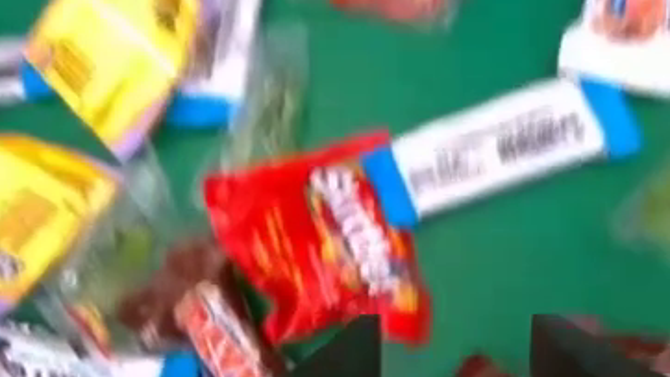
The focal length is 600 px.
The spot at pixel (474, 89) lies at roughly 8.9 inches from the camera.
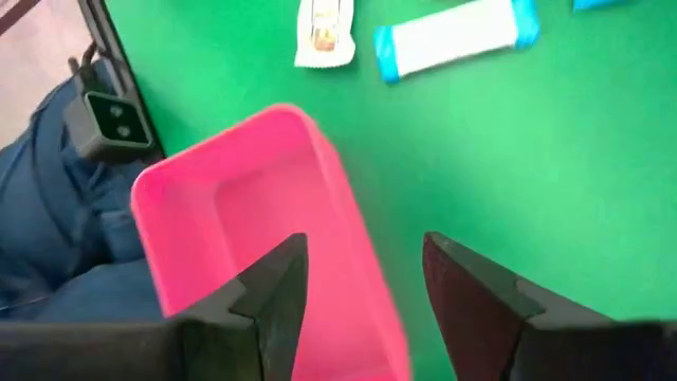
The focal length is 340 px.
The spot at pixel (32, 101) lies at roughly 59.8 inches from the camera.
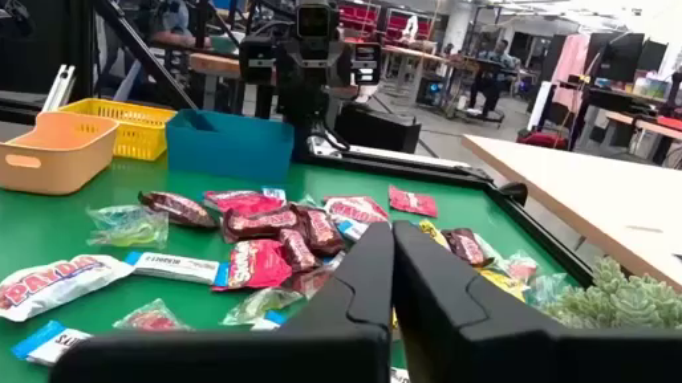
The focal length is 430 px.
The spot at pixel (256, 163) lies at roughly 25.0 inches from the camera.
